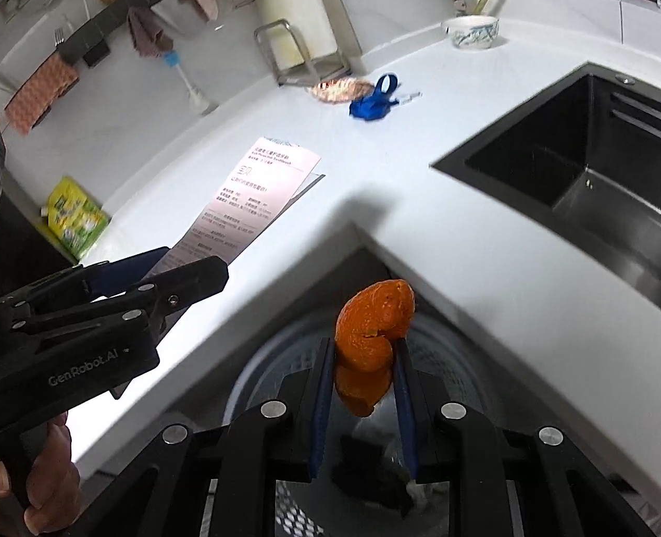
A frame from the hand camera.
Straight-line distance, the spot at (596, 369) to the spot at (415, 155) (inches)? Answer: roughly 10.1 inches
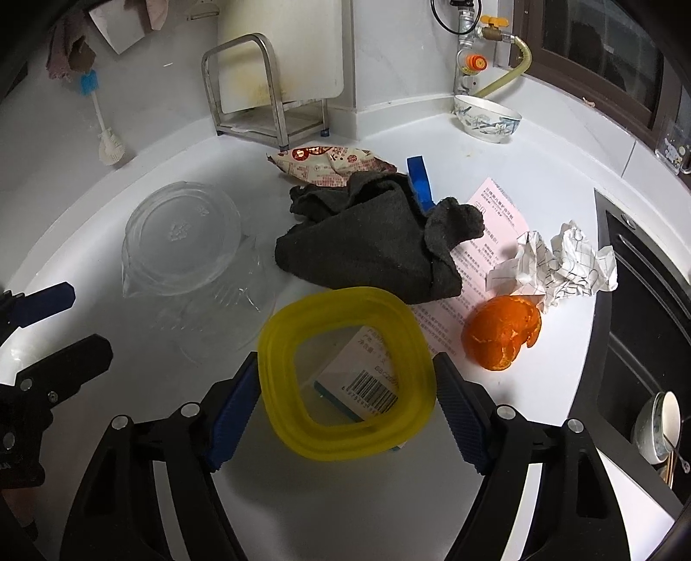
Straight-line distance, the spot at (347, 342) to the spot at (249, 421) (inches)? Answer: roughly 2.6 inches
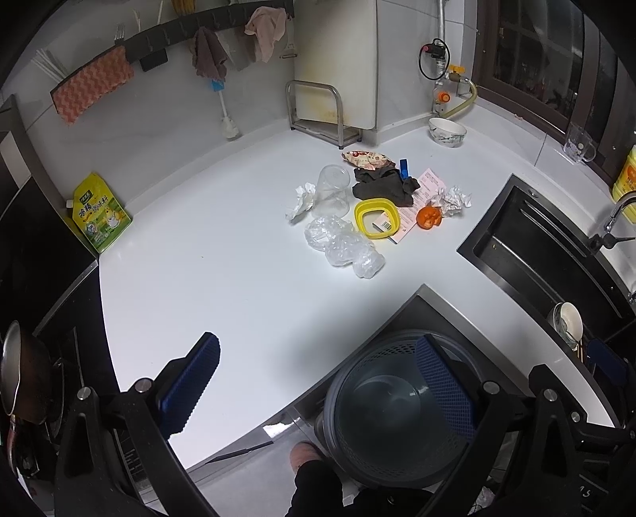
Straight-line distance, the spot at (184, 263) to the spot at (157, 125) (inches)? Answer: roughly 14.1 inches
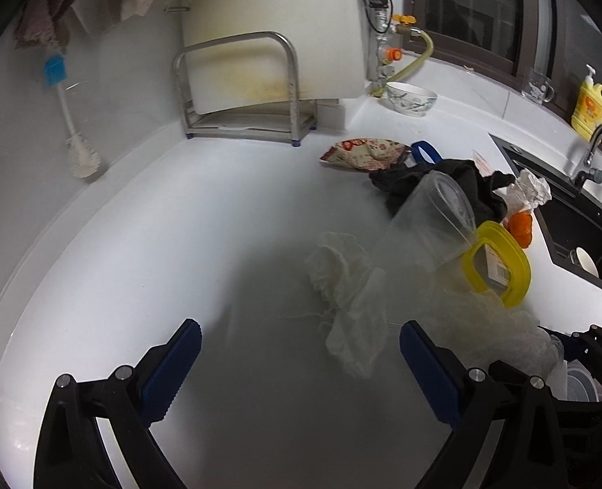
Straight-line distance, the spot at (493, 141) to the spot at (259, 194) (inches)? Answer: roughly 21.8 inches
